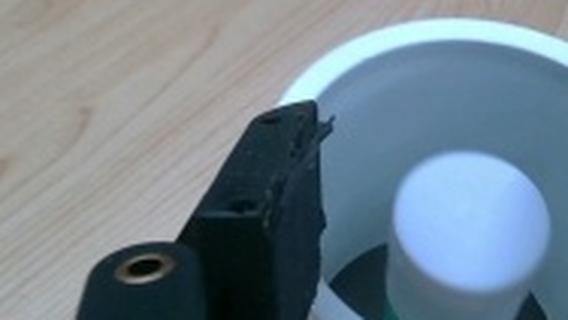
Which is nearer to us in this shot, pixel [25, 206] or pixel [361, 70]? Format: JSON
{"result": "pixel [361, 70]"}
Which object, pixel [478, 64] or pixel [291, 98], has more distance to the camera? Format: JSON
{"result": "pixel [478, 64]"}
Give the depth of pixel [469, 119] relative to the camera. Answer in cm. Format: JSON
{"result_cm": 15.8}
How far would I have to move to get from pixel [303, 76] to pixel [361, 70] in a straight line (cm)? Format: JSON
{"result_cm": 1.5}
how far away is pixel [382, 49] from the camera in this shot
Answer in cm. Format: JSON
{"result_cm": 14.2}
